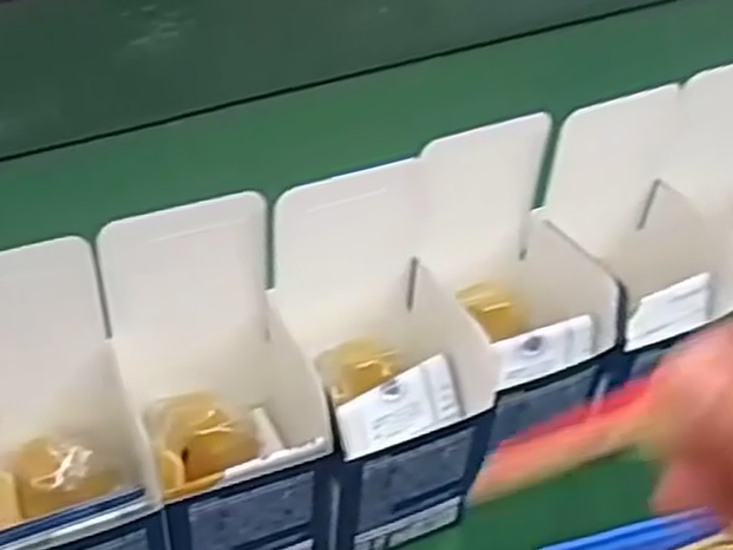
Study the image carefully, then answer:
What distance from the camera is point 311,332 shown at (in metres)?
0.45

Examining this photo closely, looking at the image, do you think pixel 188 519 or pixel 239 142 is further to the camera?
pixel 239 142

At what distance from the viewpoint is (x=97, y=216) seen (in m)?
0.83

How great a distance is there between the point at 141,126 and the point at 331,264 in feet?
1.49

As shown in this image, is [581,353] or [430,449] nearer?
[430,449]

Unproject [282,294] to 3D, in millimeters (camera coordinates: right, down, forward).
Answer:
(-42, 10, 436)

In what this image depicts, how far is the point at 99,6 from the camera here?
960 millimetres

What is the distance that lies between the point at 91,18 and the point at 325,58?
256 mm

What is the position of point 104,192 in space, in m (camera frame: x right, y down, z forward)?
(-0.252, -0.079, 0.836)

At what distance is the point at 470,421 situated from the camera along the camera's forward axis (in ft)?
1.46

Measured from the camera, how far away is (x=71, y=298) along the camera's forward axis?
426 mm

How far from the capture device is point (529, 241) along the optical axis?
51.6 cm

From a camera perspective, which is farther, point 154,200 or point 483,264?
point 154,200

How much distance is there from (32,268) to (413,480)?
0.694ft

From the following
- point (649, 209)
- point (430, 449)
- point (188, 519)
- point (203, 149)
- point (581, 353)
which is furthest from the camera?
point (203, 149)

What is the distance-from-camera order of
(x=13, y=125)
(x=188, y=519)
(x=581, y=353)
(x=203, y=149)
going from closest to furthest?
(x=188, y=519), (x=581, y=353), (x=13, y=125), (x=203, y=149)

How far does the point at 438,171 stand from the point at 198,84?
1.553 feet

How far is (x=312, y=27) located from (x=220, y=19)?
0.321 ft

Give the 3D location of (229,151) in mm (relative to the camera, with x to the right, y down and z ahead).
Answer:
(-140, -123, 898)

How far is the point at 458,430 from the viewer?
442mm

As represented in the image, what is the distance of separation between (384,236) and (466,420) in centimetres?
10.4

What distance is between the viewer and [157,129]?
85.5 cm

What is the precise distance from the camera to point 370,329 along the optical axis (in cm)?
47.6
